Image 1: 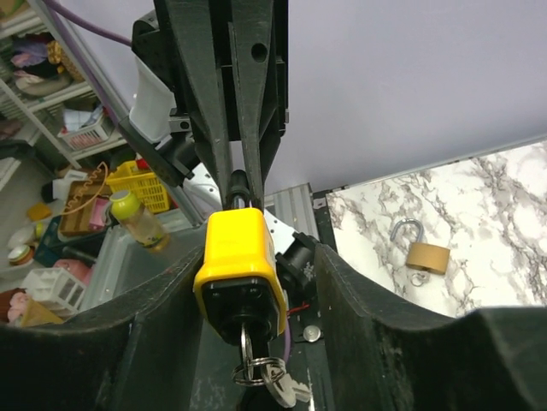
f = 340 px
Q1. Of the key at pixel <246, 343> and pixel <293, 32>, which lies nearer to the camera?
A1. The key at pixel <246, 343>.

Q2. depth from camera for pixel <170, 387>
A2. ~8.7 cm.

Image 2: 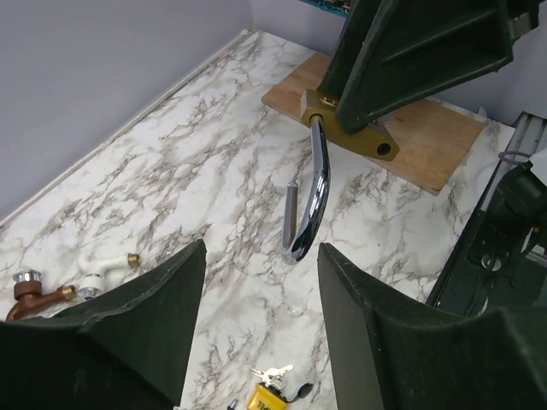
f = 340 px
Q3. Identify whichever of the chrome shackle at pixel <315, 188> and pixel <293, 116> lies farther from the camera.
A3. Pixel <293, 116>.

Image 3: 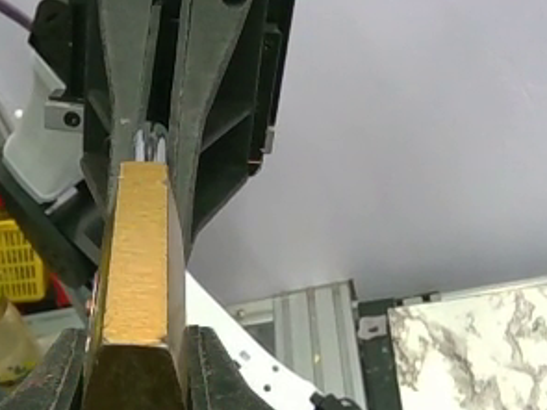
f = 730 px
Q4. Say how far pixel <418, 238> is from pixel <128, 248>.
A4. ~74.1 cm.

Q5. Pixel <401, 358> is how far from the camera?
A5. ~76.7 cm.

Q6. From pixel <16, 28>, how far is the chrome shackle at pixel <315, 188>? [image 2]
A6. ~64.6 cm.

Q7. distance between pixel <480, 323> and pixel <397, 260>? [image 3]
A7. ~11.6 cm.

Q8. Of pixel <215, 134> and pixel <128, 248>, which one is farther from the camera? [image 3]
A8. Pixel <215, 134>.

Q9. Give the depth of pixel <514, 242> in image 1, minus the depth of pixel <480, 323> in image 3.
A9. -19.1 cm.

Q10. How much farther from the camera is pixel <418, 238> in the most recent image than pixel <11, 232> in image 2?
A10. 19.4 cm.

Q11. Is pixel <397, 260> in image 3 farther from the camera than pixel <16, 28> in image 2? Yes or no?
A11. Yes.

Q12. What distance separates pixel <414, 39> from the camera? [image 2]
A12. ~15.2 cm.

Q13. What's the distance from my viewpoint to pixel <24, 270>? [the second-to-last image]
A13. ~55.8 cm.

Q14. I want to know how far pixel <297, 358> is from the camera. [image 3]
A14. ~79.7 cm.

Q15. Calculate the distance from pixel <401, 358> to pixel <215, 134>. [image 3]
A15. ~60.0 cm.

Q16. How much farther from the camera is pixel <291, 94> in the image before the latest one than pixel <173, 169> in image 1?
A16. 27.9 cm.

